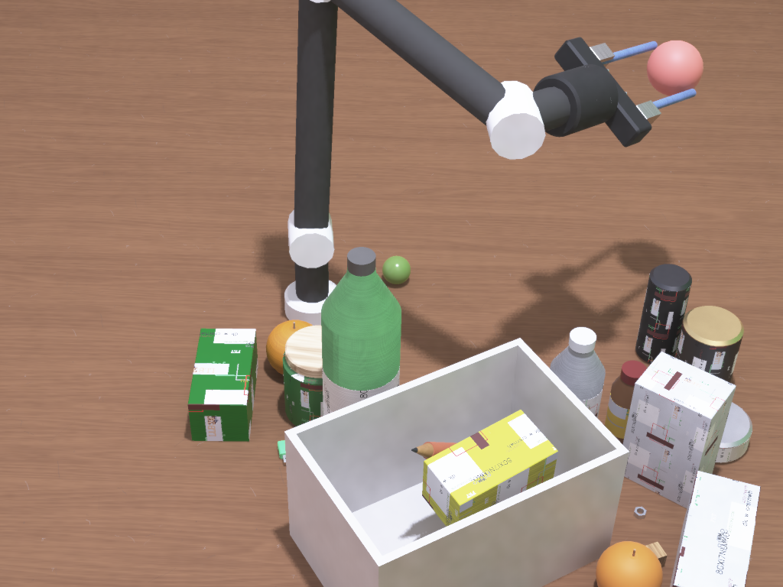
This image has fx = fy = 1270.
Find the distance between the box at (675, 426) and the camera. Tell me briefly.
I'd estimate 143 centimetres.

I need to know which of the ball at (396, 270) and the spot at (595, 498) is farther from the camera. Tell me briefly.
The ball at (396, 270) is farther.

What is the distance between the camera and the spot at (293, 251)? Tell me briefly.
Close to 163 centimetres.

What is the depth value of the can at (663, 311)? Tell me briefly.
161 centimetres or so.

